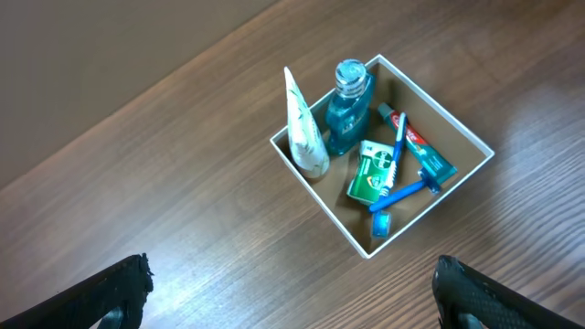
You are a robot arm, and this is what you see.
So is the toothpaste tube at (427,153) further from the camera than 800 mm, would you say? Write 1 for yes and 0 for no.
0

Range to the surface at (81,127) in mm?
Around 569 mm.

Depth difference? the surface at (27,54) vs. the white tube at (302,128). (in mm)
By about 137 mm.

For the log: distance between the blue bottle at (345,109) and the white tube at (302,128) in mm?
Roughly 80 mm.

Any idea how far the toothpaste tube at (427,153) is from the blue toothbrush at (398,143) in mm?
They're about 45 mm apart.

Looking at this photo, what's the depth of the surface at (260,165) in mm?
It's about 487 mm away.

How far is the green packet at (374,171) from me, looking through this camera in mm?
I'd say 420 mm.

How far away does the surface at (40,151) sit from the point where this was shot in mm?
I'd estimate 559 mm.

